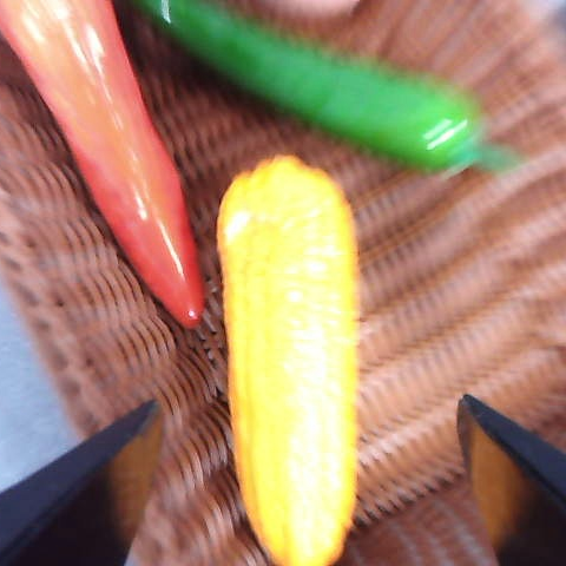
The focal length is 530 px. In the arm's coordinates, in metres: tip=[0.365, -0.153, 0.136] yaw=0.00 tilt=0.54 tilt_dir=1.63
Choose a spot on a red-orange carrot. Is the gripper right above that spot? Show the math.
Red-orange carrot: pixel (103, 143)
Where the gripper would land: (321, 402)
Gap right in the image: about -0.077 m
Gap up in the image: about 0.092 m
Image right, in the arm's axes = (cos(yaw), sin(yaw)) = (cos(0.00), sin(0.00)) = (1.000, 0.000)
Image up, in the arm's axes = (-sin(yaw), cos(yaw)) = (0.000, 1.000)
Move = gap right * image right + gap up * image up = -0.077 * (1.000, 0.000) + 0.092 * (0.000, 1.000) = (-0.077, 0.092) m
Target = tip + move = (0.365, -0.153) + (-0.077, 0.092) = (0.288, -0.061) m
Distance to move = sqrt((-0.077)^2 + 0.092^2) = 0.120 m
Lined up (within 0.02 m)? 0.120 >= 0.02, so no
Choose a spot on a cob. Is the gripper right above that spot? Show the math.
Cob: pixel (303, 472)
Where the gripper would land: (321, 402)
Gap right in the image: about -0.005 m
Gap up in the image: about -0.021 m
Image right, in the arm's axes = (cos(yaw), sin(yaw)) = (cos(0.00), sin(0.00)) = (1.000, 0.000)
Image up, in the arm's axes = (-sin(yaw), cos(yaw)) = (0.000, 1.000)
Move = gap right * image right + gap up * image up = -0.005 * (1.000, 0.000) + (-0.021) * (0.000, 1.000) = (-0.005, -0.021) m
Target = tip + move = (0.365, -0.153) + (-0.005, -0.021) = (0.360, -0.174) m
Distance to move = sqrt((-0.005)^2 + (-0.021)^2) = 0.022 m
Lined up (within 0.02 m)? 0.022 >= 0.02, so no
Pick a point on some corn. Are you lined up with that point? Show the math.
Corn: pixel (288, 355)
Where the gripper would land: (321, 402)
Gap right in the image: about -0.010 m
Gap up in the image: about 0.016 m
Image right, in the arm's axes = (cos(yaw), sin(yaw)) = (cos(0.00), sin(0.00)) = (1.000, 0.000)
Image up, in the arm's axes = (-sin(yaw), cos(yaw)) = (0.000, 1.000)
Move = gap right * image right + gap up * image up = -0.010 * (1.000, 0.000) + 0.016 * (0.000, 1.000) = (-0.010, 0.016) m
Target = tip + move = (0.365, -0.153) + (-0.010, 0.016) = (0.355, -0.137) m
Distance to move = sqrt((-0.010)^2 + 0.016^2) = 0.019 m
Lined up (within 0.02 m)? 0.019 < 0.02, so yes
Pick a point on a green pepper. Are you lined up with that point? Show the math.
Green pepper: pixel (340, 93)
Where the gripper would land: (321, 402)
Gap right in the image: about 0.008 m
Gap up in the image: about 0.117 m
Image right, in the arm's axes = (cos(yaw), sin(yaw)) = (cos(0.00), sin(0.00)) = (1.000, 0.000)
Image up, in the arm's axes = (-sin(yaw), cos(yaw)) = (0.000, 1.000)
Move = gap right * image right + gap up * image up = 0.008 * (1.000, 0.000) + 0.117 * (0.000, 1.000) = (0.008, 0.117) m
Target = tip + move = (0.365, -0.153) + (0.008, 0.117) = (0.373, -0.036) m
Distance to move = sqrt(0.008^2 + 0.117^2) = 0.117 m
Lined up (within 0.02 m)? 0.117 >= 0.02, so no
